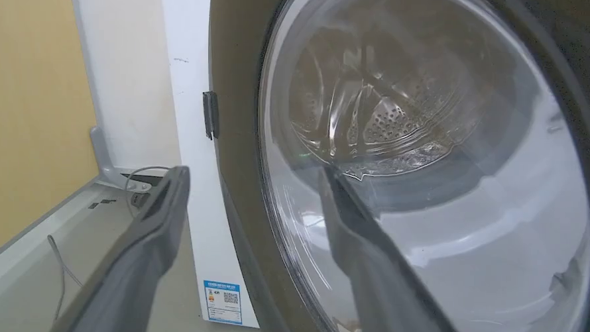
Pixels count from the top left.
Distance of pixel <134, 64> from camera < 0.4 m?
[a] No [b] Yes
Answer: a
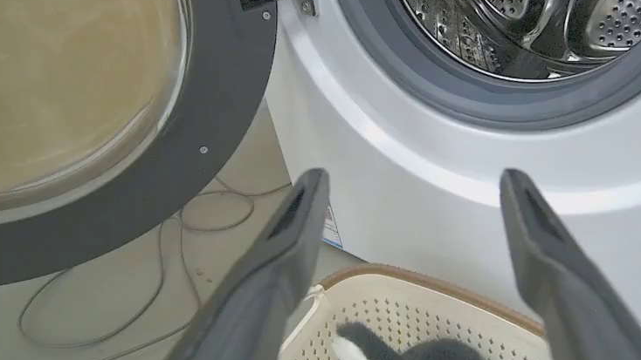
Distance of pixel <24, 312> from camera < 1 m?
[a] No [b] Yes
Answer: b
